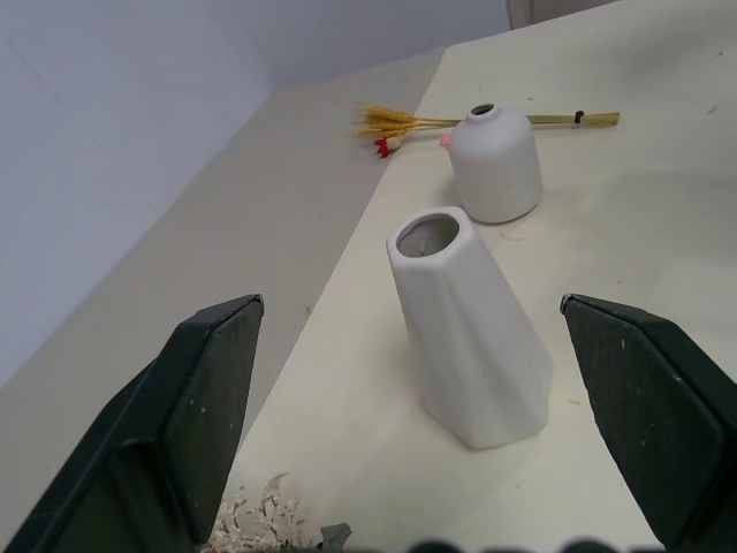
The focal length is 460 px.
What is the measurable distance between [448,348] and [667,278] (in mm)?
187

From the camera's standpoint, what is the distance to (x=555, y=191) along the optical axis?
1.317 ft

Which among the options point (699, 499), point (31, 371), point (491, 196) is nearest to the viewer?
point (699, 499)

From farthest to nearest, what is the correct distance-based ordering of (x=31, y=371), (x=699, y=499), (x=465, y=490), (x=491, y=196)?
(x=31, y=371)
(x=491, y=196)
(x=465, y=490)
(x=699, y=499)

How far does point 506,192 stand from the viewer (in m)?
0.37

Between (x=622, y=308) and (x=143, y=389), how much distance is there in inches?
3.32

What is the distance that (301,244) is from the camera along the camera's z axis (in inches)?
19.75

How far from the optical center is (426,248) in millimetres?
214

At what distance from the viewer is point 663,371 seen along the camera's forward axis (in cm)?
6.9

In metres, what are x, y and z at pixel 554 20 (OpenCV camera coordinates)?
(0.281, -0.394, 0.678)

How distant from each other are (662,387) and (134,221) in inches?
29.37

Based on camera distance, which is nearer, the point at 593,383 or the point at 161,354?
the point at 161,354

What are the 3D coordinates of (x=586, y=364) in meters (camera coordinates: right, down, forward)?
(0.046, 0.018, 0.095)

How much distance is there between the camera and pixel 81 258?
2.040ft

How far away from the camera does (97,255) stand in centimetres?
64.0

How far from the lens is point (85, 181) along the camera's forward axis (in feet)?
2.07

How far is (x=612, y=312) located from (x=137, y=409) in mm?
82

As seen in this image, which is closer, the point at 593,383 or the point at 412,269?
the point at 593,383

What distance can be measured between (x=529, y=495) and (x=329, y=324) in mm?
210

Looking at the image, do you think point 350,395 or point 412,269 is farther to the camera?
point 350,395

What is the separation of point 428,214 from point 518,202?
0.20 metres

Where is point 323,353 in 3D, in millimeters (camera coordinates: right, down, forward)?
(-37, 60, 375)

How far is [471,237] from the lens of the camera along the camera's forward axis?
0.626ft
